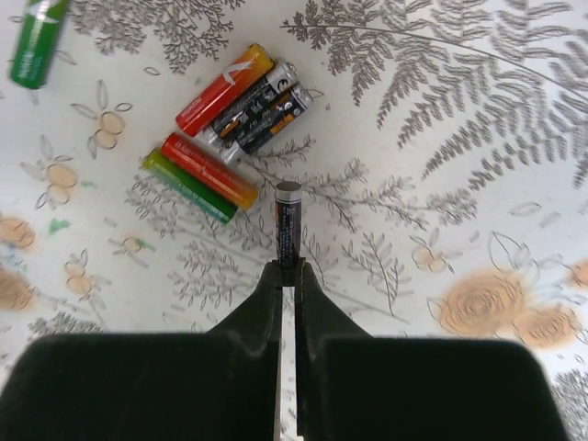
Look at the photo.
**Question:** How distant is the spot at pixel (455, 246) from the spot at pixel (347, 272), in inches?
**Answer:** Around 2.1 inches.

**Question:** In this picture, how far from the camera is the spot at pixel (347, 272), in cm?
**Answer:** Maybe 17.9 centimetres.

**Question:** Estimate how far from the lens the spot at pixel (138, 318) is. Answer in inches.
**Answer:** It's 7.8 inches away.

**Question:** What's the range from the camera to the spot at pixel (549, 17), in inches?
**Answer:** I'd estimate 5.0 inches.

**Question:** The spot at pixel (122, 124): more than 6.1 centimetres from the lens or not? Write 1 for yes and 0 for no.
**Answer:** 1

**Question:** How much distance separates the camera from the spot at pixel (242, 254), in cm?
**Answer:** Estimated at 17.6 centimetres.

